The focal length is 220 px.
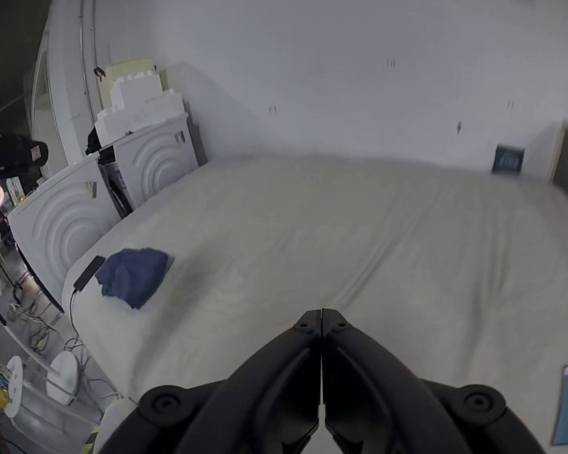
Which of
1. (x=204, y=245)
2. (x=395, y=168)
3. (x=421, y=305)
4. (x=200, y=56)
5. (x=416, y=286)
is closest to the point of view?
(x=421, y=305)

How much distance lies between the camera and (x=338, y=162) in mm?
984

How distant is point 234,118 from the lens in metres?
1.288

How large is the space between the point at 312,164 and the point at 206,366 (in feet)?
2.923

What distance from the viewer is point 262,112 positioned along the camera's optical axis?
1.186 metres

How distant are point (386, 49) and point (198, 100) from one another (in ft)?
3.957

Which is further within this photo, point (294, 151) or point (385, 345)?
point (294, 151)

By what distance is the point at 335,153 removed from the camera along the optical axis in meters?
1.135

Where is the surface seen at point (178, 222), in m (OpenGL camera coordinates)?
(-0.384, 0.014, -0.761)

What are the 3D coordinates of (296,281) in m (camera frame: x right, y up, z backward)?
(0.023, -0.112, -0.453)

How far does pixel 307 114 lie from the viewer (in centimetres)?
108.2

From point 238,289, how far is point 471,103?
1180 mm

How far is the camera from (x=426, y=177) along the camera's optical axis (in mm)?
730

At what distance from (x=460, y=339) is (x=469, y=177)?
2.467ft

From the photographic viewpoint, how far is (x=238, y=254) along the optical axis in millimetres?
559

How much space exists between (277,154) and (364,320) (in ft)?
3.714

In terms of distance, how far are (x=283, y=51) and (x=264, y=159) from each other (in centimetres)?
59.6

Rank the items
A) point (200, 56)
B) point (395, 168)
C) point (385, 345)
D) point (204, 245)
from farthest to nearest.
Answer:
point (200, 56) > point (395, 168) > point (204, 245) > point (385, 345)

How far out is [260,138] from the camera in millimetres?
1285

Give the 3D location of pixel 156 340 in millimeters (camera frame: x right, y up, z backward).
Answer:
(-275, -233, -388)

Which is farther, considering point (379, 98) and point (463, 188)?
point (379, 98)

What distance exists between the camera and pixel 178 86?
1326 millimetres

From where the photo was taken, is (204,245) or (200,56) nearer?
(204,245)
